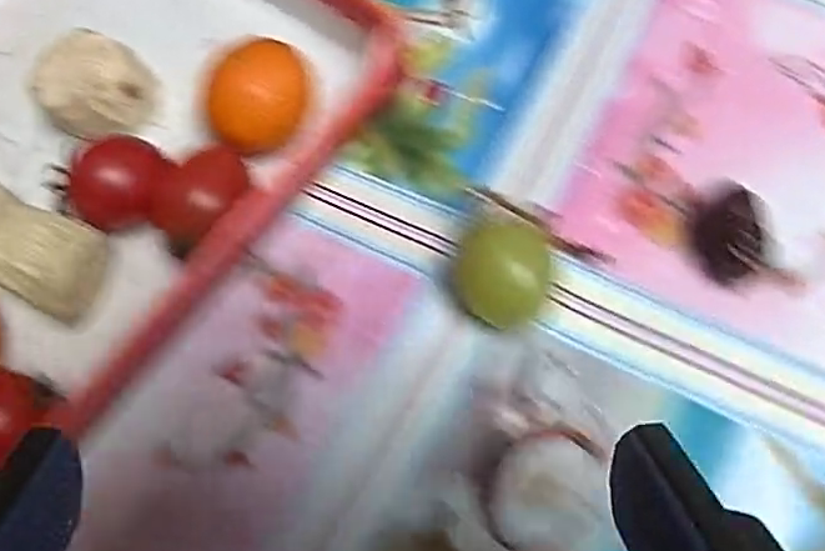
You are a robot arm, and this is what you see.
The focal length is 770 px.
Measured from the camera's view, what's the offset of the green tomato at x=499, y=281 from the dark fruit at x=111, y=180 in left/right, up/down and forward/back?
right: 10.4 centimeters / down: 2.7 centimeters / back: 3.2 centimeters
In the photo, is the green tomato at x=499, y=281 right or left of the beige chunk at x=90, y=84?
right
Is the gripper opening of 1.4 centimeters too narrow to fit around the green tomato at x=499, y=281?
yep
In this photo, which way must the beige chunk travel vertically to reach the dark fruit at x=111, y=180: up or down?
down
